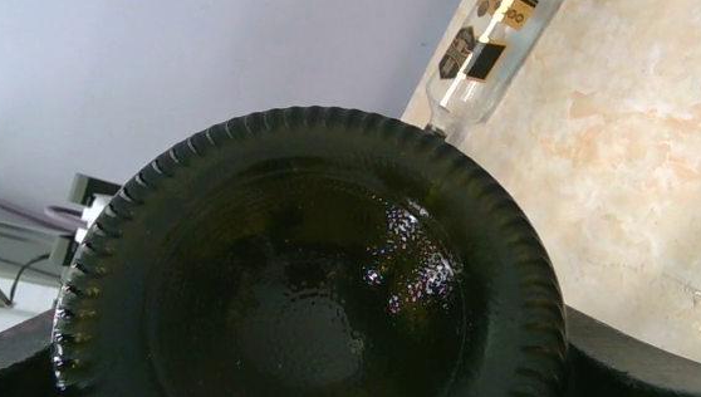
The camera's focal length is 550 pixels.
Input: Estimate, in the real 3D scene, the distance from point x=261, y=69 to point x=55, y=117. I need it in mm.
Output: Between point x=261, y=69 and point x=55, y=117, the distance is 310 millimeters.
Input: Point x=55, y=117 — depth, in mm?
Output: The depth of point x=55, y=117 is 780 millimeters.
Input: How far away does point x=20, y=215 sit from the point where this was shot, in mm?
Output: In this image, the depth of point x=20, y=215 is roughly 847 millimeters.
